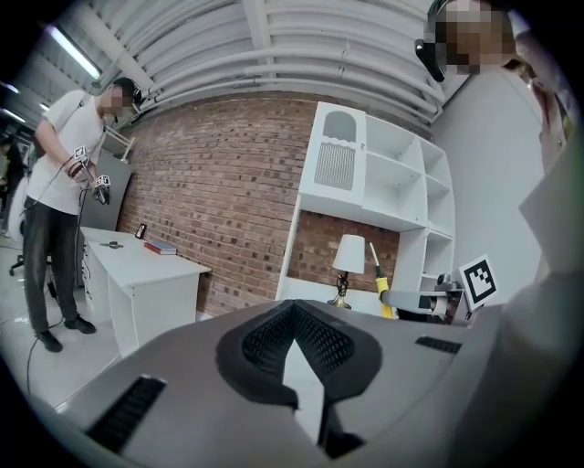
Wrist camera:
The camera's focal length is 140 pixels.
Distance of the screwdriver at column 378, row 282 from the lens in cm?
About 21.3 cm from the camera.

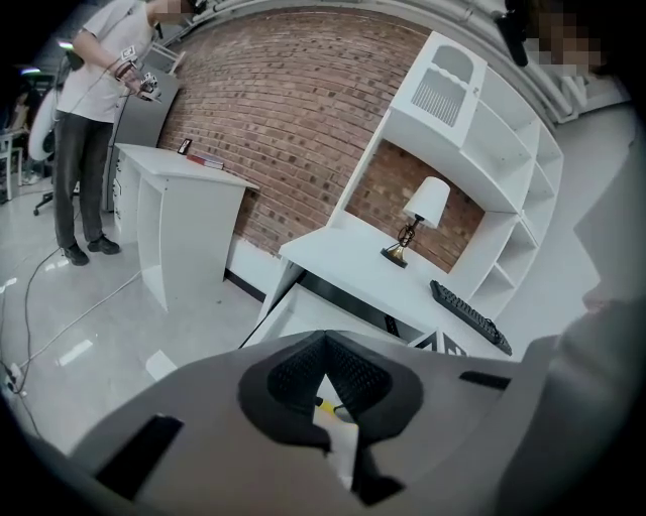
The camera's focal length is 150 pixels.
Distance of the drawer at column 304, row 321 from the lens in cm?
About 37.8 cm from the camera.

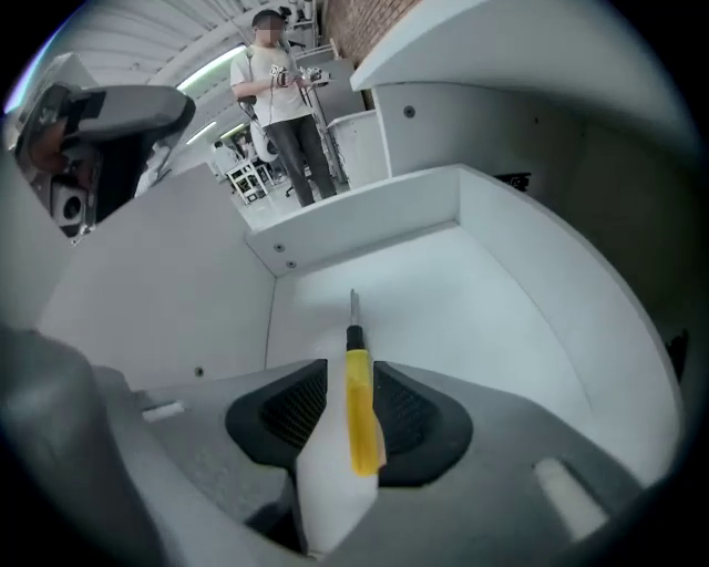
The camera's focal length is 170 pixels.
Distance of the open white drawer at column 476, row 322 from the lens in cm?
About 13.5 cm from the camera.

